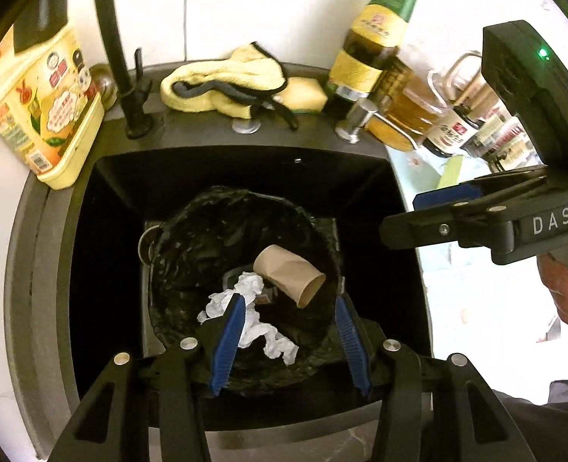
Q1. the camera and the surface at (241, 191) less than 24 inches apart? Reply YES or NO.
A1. YES

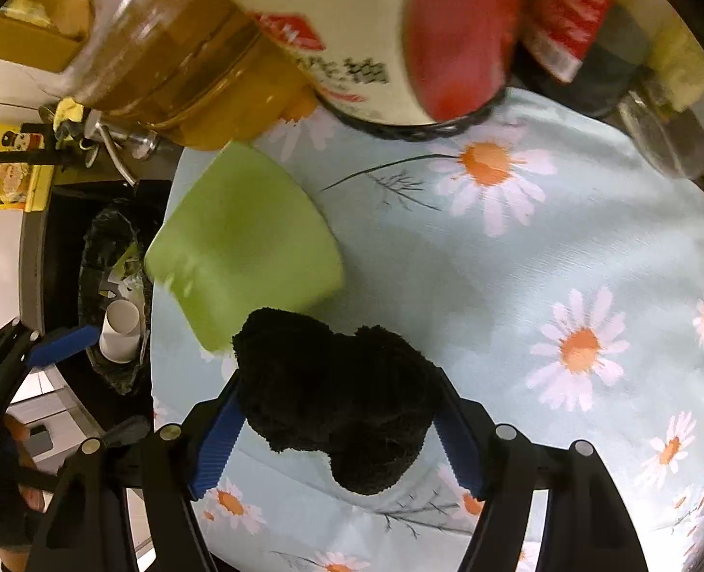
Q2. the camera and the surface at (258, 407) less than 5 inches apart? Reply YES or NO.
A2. YES

